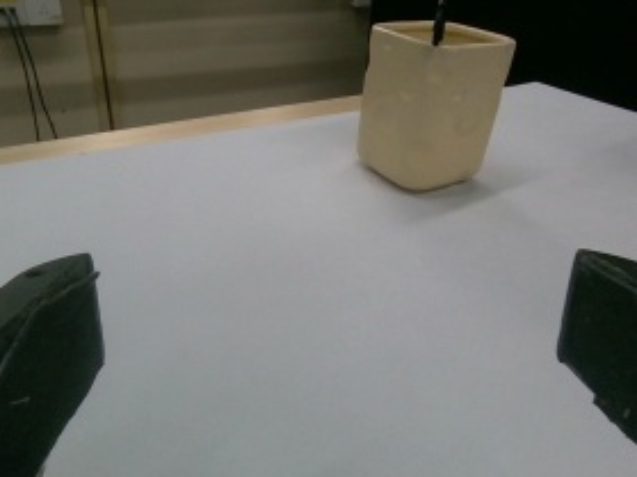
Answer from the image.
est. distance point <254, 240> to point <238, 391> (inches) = 4.7
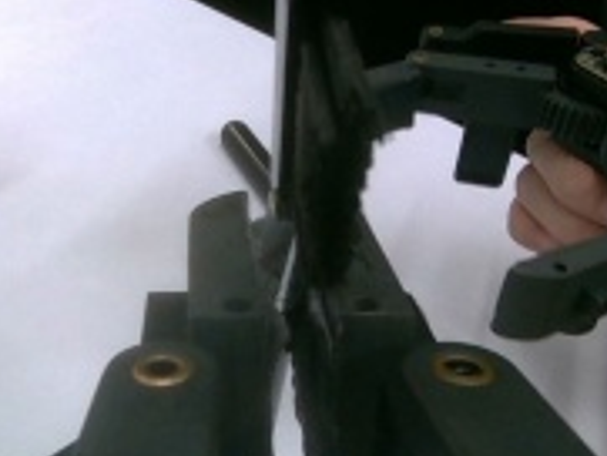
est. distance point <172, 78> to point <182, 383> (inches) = 15.3
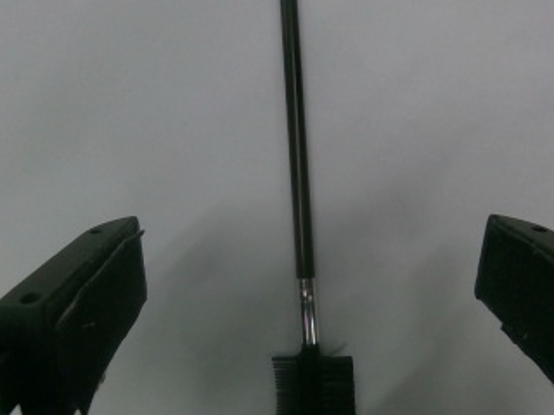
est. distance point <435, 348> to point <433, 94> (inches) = 3.3
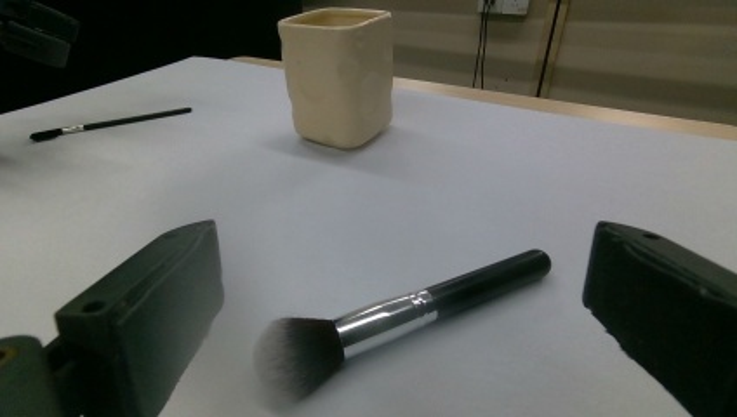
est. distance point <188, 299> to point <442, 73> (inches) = 63.6
